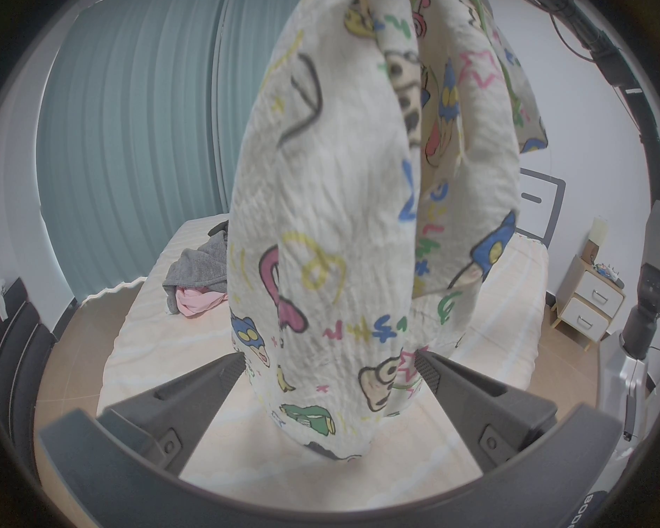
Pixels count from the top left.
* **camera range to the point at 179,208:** 1084mm
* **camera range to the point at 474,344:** 248mm
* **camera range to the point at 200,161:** 1017mm
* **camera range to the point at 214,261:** 333mm
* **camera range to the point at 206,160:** 1038mm
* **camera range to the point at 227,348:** 250mm
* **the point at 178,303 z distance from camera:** 296mm
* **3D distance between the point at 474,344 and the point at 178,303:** 561mm
